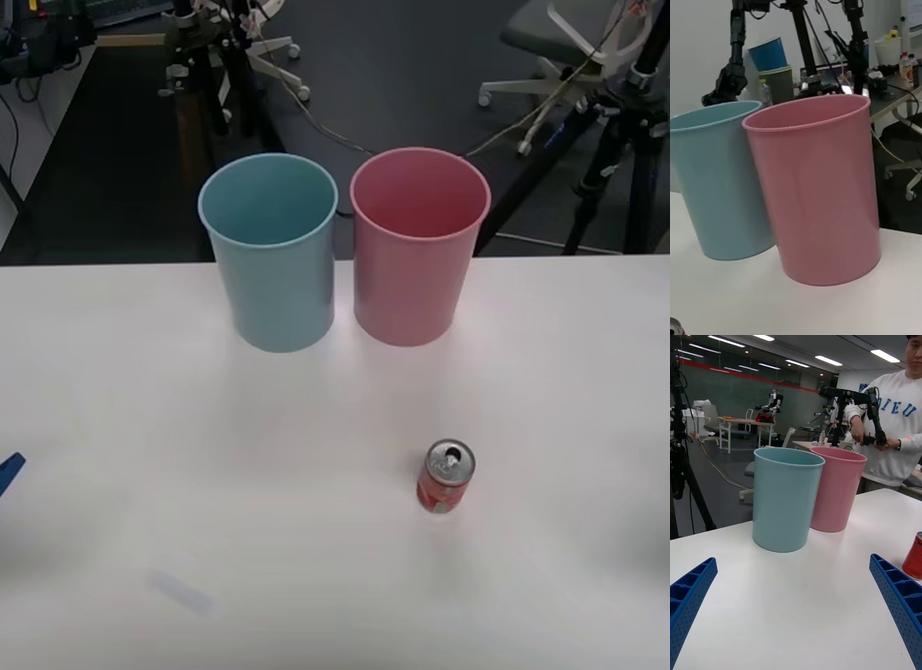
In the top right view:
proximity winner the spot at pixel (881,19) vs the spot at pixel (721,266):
spot at pixel (721,266)
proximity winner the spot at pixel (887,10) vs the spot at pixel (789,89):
spot at pixel (789,89)
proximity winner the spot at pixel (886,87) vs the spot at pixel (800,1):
spot at pixel (800,1)
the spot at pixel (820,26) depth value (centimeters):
269
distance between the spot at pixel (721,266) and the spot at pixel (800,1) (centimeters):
76
